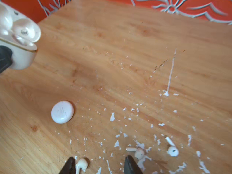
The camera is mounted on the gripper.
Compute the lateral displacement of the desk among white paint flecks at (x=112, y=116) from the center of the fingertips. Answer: 2.9 cm to the right, approximately.
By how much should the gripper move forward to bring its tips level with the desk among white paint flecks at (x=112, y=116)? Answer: 16.2 cm along the approach axis.
